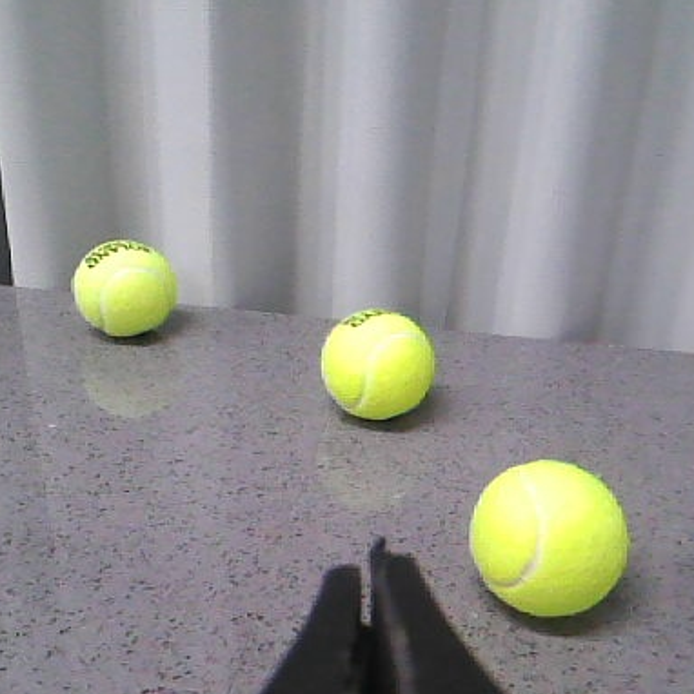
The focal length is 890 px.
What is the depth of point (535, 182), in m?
0.636
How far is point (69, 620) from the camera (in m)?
0.377
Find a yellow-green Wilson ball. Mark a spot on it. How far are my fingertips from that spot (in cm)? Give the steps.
Where the fingertips would meet: pixel (378, 627), depth: about 11.7 cm
Yellow-green Wilson ball: pixel (549, 531), depth: about 36.5 cm
Forward = object depth - fingertip depth = 36.5 - 11.7 = 24.8 cm
Right of the fingertips: about 7.6 cm
Down from the fingertips: about 2.9 cm
Total distance = sqrt(forward^2 + right^2 + down^2) = sqrt(24.8^2 + 7.6^2 + 2.9^2) = 26.1 cm
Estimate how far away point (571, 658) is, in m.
0.372
